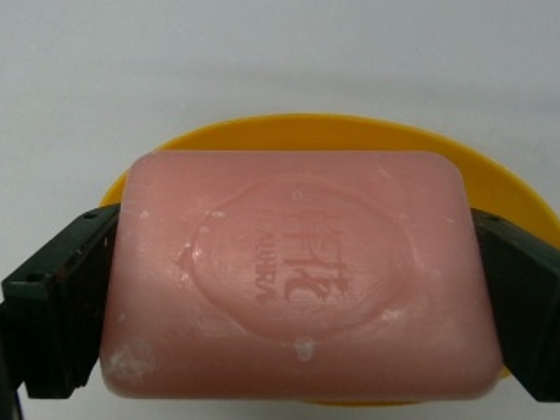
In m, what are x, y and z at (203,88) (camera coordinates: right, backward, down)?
(-0.037, -0.182, -0.059)

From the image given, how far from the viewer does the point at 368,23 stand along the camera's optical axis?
182 millimetres

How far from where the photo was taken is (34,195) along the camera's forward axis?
6.92 inches

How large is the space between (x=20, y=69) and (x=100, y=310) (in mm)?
186

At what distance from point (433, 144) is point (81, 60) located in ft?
0.593

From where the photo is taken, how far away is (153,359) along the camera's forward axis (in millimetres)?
67

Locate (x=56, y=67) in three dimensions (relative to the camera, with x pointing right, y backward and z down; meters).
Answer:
(-0.119, -0.193, -0.076)

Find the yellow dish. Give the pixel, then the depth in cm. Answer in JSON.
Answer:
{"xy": [338, 139], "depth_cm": 11.2}

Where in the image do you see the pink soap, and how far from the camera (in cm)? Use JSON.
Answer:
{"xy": [294, 284], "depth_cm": 7.1}

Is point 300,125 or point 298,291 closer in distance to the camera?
point 298,291

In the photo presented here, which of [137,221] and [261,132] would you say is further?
[261,132]

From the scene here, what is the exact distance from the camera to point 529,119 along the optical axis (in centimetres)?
16.5

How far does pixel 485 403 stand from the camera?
0.139 m

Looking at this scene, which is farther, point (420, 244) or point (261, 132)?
point (261, 132)

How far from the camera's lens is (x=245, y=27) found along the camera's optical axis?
188mm

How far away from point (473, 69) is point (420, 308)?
0.141 metres

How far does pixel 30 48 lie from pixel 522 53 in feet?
0.801

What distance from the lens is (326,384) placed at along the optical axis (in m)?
0.069

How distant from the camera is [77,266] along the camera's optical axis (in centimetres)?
6.7
